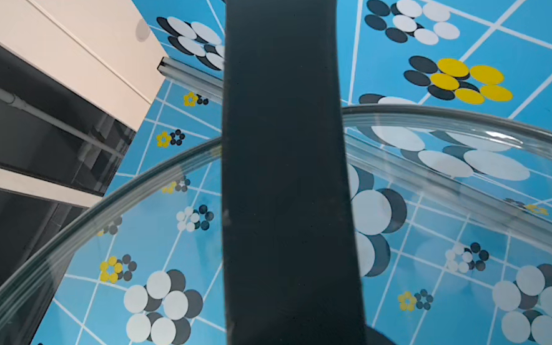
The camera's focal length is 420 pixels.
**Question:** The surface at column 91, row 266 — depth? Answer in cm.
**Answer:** Approx. 85.1 cm

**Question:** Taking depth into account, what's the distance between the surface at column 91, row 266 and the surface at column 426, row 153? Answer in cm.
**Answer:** Approx. 67.3 cm

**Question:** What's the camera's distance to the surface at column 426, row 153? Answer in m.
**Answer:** Approx. 0.719 m

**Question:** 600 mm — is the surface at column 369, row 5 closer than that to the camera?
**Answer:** Yes

